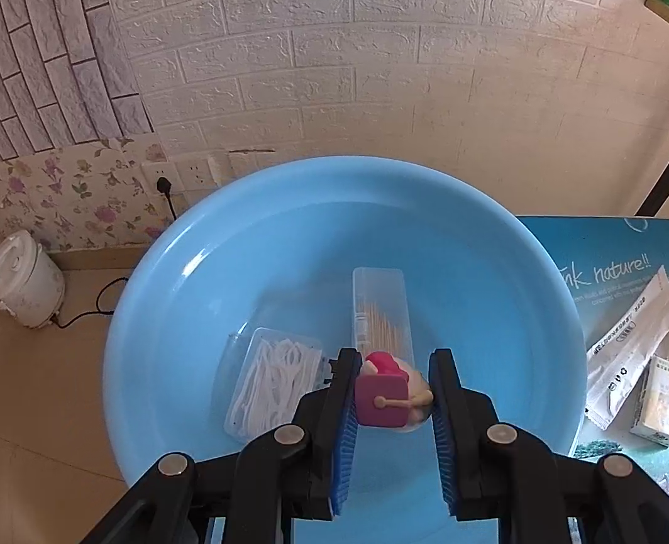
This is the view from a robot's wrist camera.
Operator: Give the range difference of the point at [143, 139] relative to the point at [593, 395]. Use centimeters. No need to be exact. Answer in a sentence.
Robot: The difference in camera distance, the point at [143, 139] minus the point at [593, 395], is 46 cm.
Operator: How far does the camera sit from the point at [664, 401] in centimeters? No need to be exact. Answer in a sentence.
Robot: In this image, the depth of the point at [664, 401] is roughly 19 cm.
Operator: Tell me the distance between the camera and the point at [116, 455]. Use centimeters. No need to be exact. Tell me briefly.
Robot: The camera depth at the point at [116, 455] is 15 cm.
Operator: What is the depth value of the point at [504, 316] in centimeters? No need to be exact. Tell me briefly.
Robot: The point at [504, 316] is at a depth of 21 cm.
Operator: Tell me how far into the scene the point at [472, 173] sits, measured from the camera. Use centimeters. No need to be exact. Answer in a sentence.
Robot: The distance between the lens and the point at [472, 173] is 73 cm.
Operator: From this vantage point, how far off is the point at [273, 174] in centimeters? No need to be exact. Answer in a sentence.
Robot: From the lens, the point at [273, 174] is about 25 cm away.
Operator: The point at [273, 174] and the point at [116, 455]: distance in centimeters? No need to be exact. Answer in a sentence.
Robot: The actual distance between the point at [273, 174] and the point at [116, 455] is close to 19 cm.
